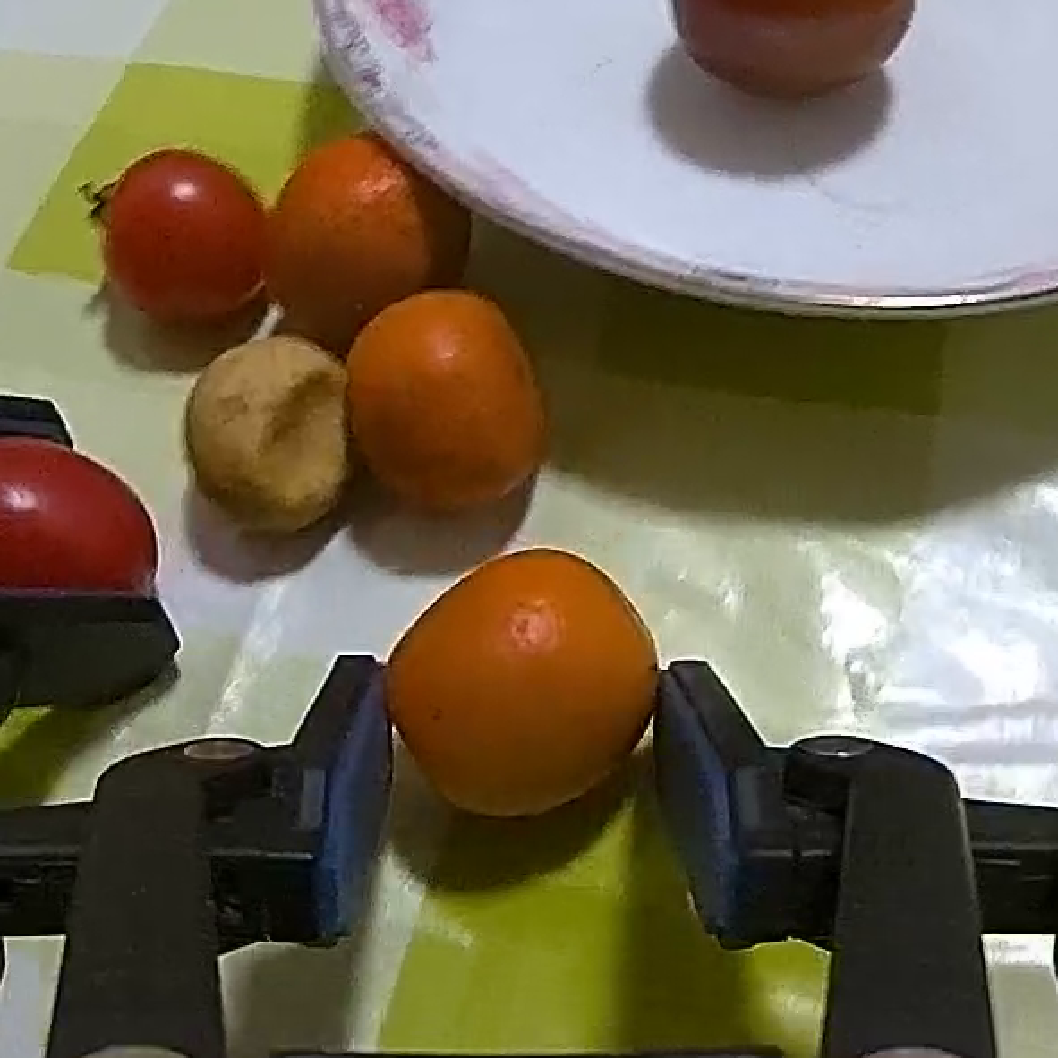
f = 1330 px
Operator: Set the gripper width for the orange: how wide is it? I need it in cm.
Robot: 3.0
